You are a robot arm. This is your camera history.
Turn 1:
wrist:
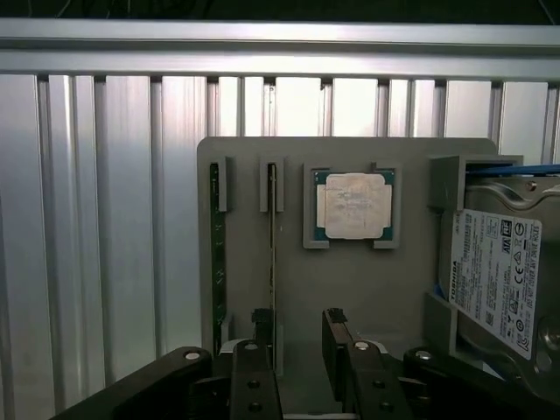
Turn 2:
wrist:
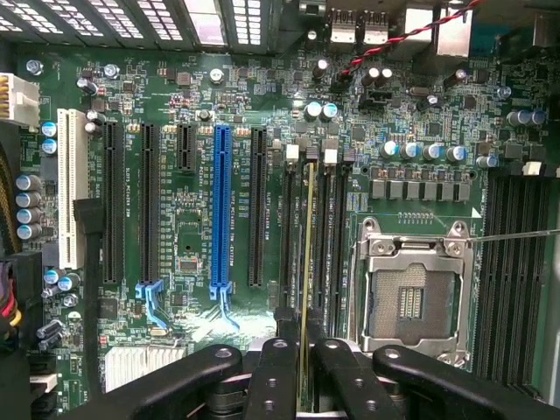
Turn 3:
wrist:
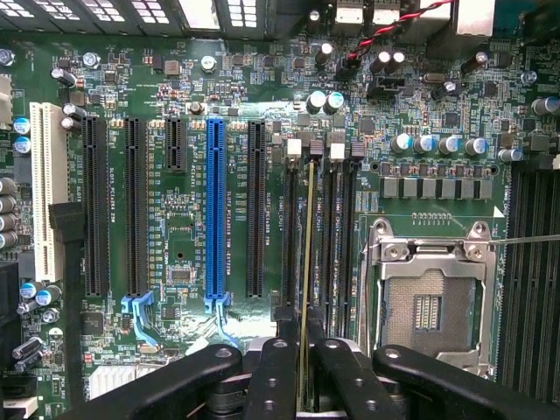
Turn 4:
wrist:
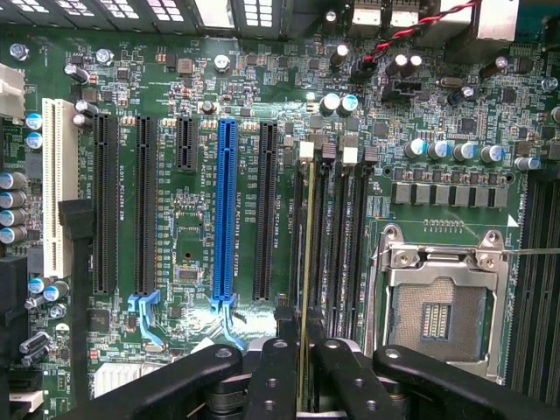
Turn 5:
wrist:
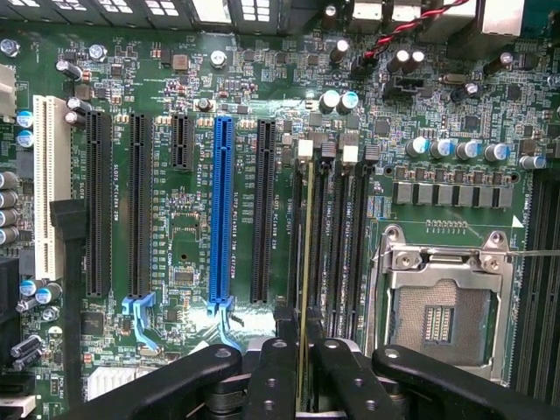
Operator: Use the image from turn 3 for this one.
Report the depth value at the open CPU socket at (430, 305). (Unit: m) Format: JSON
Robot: {"value_m": 0.189}
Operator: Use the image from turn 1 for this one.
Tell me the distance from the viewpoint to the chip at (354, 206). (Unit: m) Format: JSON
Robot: {"value_m": 0.223}
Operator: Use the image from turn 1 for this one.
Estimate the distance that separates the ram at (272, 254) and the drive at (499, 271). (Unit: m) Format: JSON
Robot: {"value_m": 0.130}
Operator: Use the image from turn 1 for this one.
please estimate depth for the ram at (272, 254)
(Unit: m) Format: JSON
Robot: {"value_m": 0.232}
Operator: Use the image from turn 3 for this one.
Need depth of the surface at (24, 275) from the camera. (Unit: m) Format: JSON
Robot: {"value_m": 0.175}
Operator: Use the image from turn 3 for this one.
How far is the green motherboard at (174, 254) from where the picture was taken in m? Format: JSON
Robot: {"value_m": 0.182}
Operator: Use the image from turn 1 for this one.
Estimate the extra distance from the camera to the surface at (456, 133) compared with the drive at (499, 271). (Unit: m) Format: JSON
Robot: {"value_m": 0.070}
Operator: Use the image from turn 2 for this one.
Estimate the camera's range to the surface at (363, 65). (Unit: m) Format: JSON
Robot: {"value_m": 0.199}
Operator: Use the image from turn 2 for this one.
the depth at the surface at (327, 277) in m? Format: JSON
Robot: {"value_m": 0.205}
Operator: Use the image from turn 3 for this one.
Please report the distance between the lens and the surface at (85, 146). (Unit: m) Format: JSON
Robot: {"value_m": 0.167}
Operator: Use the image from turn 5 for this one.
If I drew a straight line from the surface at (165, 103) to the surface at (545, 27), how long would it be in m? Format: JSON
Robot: {"value_m": 0.192}
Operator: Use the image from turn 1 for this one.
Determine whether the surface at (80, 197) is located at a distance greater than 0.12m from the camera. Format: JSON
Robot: {"value": true}
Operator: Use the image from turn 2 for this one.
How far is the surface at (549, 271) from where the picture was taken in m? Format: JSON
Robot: {"value_m": 0.216}
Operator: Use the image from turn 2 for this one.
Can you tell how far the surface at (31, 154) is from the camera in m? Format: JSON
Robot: {"value_m": 0.193}
